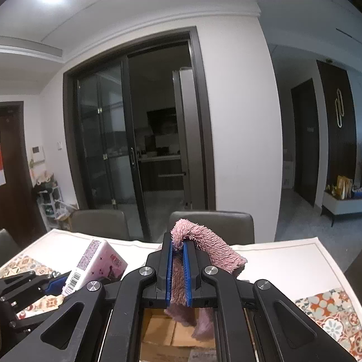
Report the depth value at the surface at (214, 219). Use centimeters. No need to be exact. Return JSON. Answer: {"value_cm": 67}
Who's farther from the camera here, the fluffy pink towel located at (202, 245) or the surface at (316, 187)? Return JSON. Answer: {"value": "surface at (316, 187)"}
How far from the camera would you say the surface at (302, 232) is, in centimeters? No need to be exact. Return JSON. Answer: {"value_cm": 165}
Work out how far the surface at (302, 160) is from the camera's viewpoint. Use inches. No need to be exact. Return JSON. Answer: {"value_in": 103}
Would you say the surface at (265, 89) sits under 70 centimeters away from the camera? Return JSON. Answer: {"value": false}
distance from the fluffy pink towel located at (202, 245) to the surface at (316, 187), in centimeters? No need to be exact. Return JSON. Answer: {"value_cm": 293}
